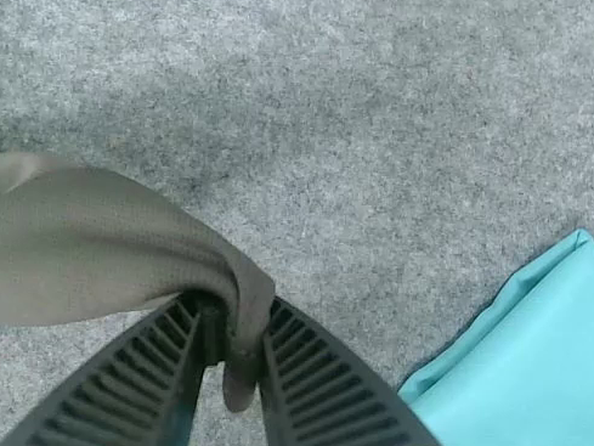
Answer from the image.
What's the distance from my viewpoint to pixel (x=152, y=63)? approximately 0.270 m
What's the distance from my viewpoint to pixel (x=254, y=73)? approximately 0.280 m
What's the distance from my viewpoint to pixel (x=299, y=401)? approximately 0.093 m
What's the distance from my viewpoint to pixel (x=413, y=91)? approximately 0.299 m
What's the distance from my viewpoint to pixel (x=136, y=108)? approximately 0.270 m
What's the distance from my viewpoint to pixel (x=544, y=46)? approximately 0.313 m
